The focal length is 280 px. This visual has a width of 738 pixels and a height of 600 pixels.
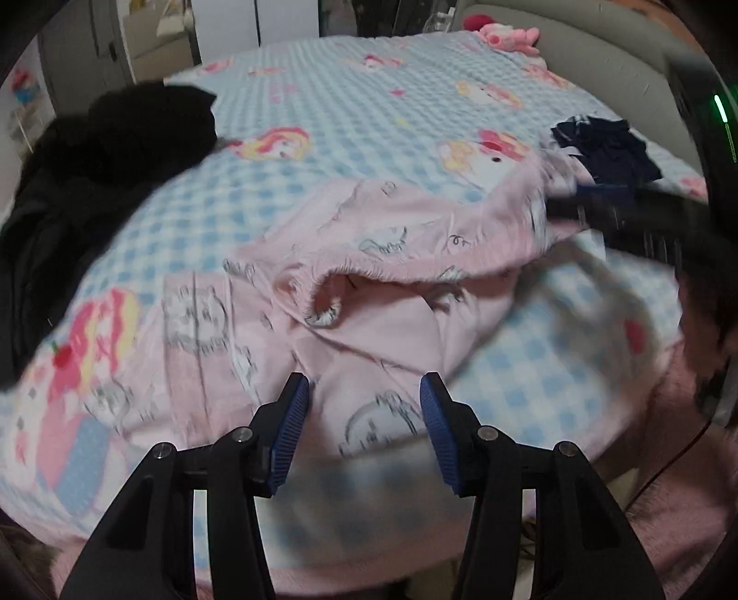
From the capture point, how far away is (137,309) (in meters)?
0.17

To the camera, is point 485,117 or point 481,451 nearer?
point 481,451

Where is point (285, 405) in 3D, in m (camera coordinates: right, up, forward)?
(-0.028, -0.035, 0.095)

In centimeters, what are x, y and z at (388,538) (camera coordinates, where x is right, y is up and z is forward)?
(1.4, -12.2, 11.3)

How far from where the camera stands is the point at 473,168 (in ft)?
0.95

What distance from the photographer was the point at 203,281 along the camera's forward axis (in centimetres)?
16.7

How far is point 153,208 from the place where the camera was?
24.1 cm

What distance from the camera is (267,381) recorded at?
139 mm

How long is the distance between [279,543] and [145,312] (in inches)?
7.29

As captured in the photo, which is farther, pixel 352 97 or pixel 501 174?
pixel 352 97

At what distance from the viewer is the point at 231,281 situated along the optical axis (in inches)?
6.85

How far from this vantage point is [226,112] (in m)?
0.41

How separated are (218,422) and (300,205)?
17.7cm

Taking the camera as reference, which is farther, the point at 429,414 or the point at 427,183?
the point at 427,183

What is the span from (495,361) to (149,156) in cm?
41.8

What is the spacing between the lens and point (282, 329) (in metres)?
0.15

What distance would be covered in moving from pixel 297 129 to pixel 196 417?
369mm
